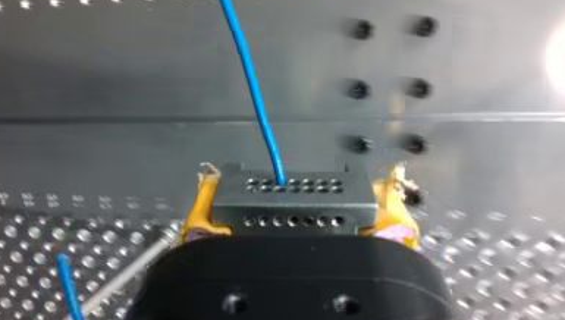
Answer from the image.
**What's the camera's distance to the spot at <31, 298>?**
~33.4 centimeters.

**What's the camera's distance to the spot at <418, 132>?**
~23.5 centimeters.

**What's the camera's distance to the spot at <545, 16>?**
~20.7 centimeters.

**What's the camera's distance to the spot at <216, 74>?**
~25.4 centimeters.

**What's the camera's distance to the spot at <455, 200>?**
~24.0 centimeters.

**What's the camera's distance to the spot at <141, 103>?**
~27.1 centimeters.

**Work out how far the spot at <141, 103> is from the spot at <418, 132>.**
~16.3 centimeters.

